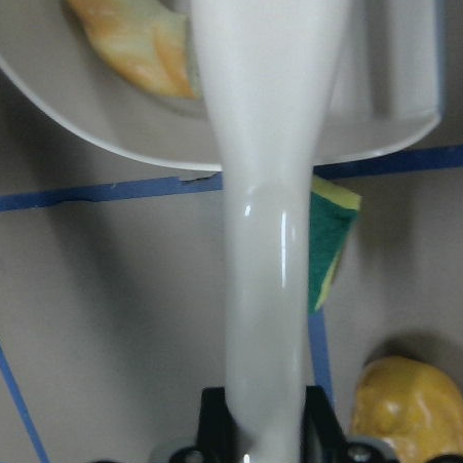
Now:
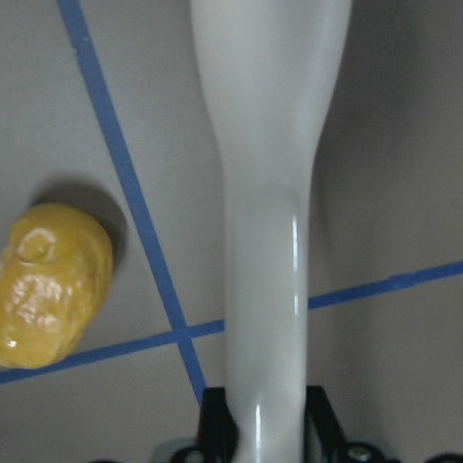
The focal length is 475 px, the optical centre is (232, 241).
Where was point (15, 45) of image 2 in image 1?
hidden
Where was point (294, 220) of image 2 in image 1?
moved
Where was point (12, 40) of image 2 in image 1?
hidden
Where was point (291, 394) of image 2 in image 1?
moved
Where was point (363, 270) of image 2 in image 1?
out of view
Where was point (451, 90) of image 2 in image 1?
out of view
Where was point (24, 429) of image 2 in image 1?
out of view
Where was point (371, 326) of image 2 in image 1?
out of view
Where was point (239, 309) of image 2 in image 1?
moved
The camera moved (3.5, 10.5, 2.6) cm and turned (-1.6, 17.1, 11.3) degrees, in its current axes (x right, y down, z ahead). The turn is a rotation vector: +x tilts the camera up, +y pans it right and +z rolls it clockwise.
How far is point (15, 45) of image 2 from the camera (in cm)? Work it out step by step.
Same point in image 1: hidden, so can't triangulate
Estimated depth ≈ 22.4 cm
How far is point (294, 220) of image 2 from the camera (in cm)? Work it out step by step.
Same point in image 1: it moved, so can't triangulate
Estimated depth ≈ 11.1 cm
